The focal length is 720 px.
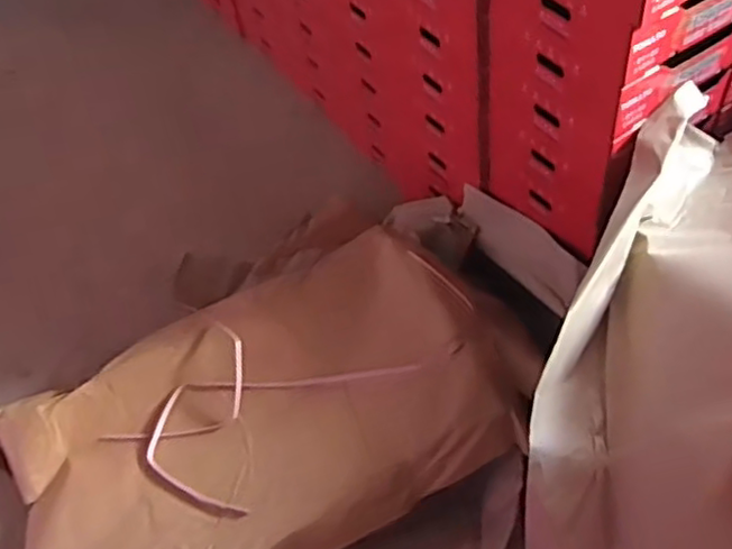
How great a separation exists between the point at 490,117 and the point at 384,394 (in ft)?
1.75

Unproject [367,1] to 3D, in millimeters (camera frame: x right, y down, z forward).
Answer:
(14, -561, 1519)

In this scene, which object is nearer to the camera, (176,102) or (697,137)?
(697,137)

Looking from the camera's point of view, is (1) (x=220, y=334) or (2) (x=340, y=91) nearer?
(1) (x=220, y=334)

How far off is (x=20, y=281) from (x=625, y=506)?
1.70 metres

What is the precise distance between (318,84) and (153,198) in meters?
0.58

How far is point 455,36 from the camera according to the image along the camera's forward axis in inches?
50.17

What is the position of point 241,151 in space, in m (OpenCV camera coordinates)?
(-0.342, -0.370, 2.308)

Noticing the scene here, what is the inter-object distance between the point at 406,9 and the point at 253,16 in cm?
99.9

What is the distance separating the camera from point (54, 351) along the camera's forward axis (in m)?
1.78

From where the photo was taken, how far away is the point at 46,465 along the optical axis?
1.44m

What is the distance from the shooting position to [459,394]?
1.19m

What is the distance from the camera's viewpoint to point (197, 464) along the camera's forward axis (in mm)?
1343

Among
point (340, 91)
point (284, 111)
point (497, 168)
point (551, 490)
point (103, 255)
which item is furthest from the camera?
point (284, 111)

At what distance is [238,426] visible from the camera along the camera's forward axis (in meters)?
1.36

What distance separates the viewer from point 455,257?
4.941 feet

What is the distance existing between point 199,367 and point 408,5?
2.501 feet

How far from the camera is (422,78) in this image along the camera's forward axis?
4.727 feet

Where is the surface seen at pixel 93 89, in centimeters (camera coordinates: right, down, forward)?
(-77.5, -55.7, 242.2)

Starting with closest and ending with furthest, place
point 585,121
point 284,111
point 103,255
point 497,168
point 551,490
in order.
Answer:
point 551,490 < point 585,121 < point 497,168 < point 103,255 < point 284,111

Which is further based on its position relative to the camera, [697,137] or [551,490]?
[697,137]

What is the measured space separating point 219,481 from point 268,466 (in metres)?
0.09

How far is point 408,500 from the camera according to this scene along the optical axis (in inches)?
46.07
